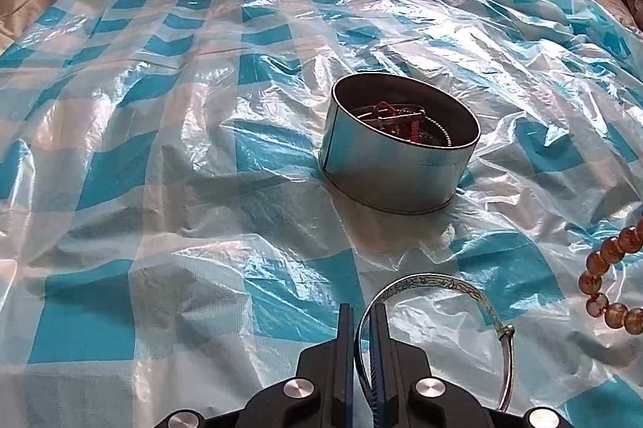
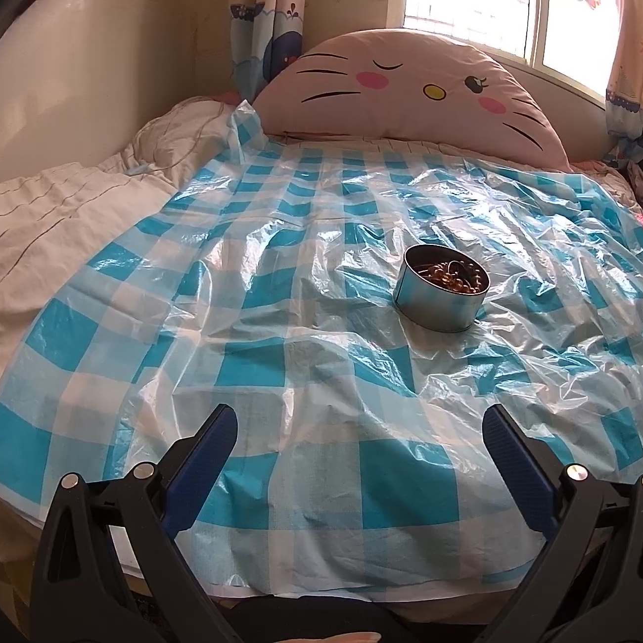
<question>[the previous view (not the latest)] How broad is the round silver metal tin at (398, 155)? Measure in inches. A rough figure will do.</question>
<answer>4</answer>
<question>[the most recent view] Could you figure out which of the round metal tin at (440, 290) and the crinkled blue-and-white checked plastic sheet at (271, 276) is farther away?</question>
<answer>crinkled blue-and-white checked plastic sheet</answer>
